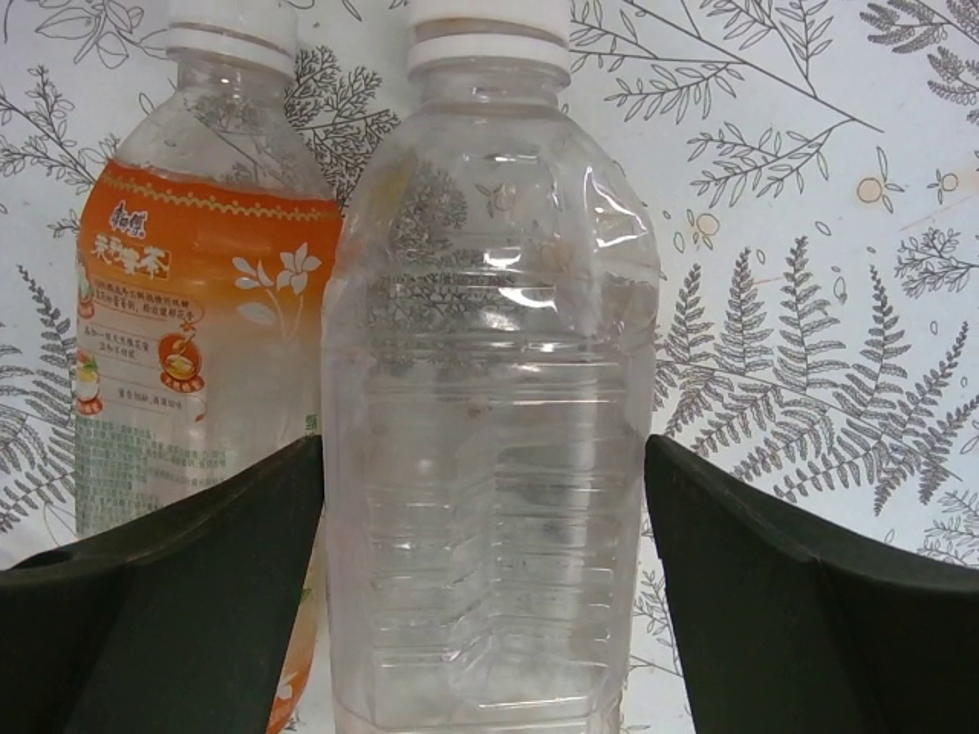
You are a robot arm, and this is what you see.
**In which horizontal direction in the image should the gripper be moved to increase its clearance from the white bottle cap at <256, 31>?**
right

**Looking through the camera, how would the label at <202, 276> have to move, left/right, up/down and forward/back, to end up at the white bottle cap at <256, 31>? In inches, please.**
right by 0.4 inches, up by 2.3 inches, forward by 0.1 inches

